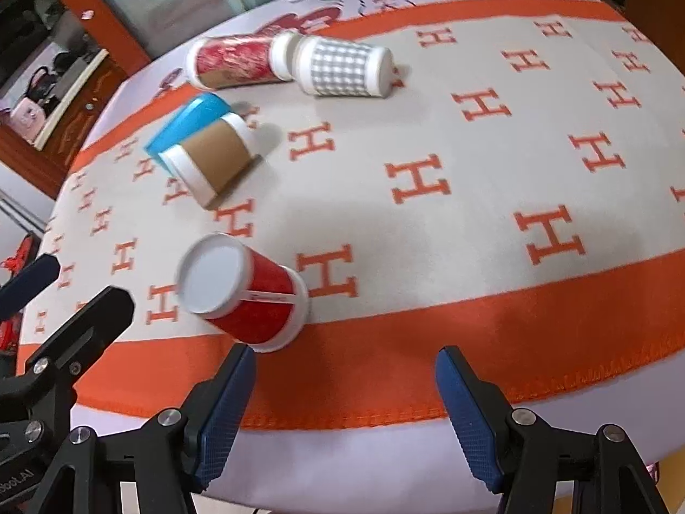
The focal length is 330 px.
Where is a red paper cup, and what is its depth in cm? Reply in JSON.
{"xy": [232, 287], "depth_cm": 17.5}
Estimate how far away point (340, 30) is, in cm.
39.5
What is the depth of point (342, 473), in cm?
18.9
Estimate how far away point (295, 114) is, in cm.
33.5
